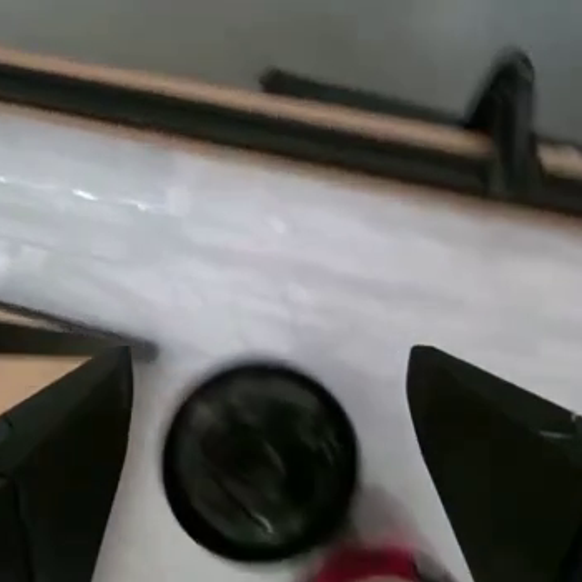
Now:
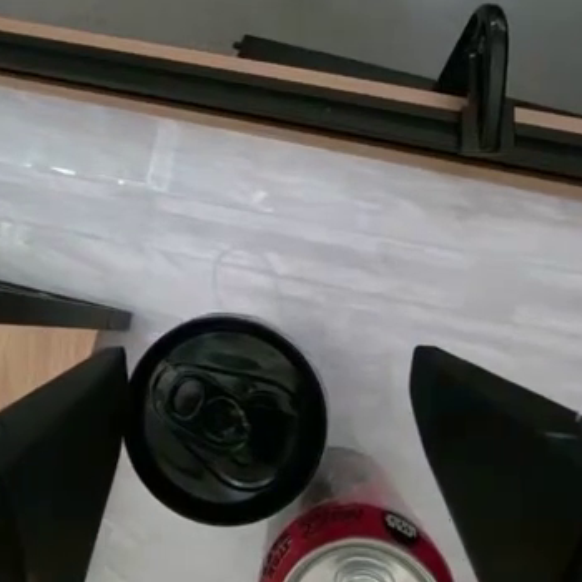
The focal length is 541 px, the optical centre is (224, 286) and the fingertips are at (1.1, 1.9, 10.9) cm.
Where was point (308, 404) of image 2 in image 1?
[341, 448]
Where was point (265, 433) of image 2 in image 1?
[295, 474]
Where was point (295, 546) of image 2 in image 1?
out of view
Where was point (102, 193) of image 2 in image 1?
[122, 219]
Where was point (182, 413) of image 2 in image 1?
[215, 451]
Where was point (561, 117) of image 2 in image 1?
out of view
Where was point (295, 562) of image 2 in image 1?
out of view
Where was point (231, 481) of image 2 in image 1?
[263, 521]
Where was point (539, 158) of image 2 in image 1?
[568, 200]
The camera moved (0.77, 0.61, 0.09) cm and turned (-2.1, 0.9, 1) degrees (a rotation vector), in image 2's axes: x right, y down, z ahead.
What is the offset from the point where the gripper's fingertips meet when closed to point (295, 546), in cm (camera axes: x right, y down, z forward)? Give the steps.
In image 1: out of view, so can't triangulate
Depth by eye ≈ 17.8 cm
Right of the camera = (x - centre x) * depth / focal length = (295 - 224) * 17.8 / 541 = 2.3 cm
Down from the camera = (y - centre y) * depth / focal length = (546 - 286) * 17.8 / 541 = 8.6 cm
Offset = (right, down, depth) - fingertips = (2.3, 8.6, 17.8) - (1.1, 1.9, 10.9) = (1.2, 6.7, 6.9) cm
Would the fingertips close on that exact spot? no
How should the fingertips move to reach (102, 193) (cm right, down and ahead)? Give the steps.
In image 1: (122, 219)
Lens distortion: small, but the shift is too small to rely on once the turn is undone
Depth by eye ≈ 32.4 cm
Right of the camera = (x - centre x) * depth / focal length = (102 - 224) * 32.4 / 541 = -7.3 cm
Down from the camera = (y - centre y) * depth / focal length = (193 - 286) * 32.4 / 541 = -5.6 cm
Offset = (right, down, depth) - fingertips = (-7.3, -5.6, 32.4) - (1.1, 1.9, 10.9) = (-8.4, -7.5, 21.5) cm
Would the fingertips close on that exact spot? no
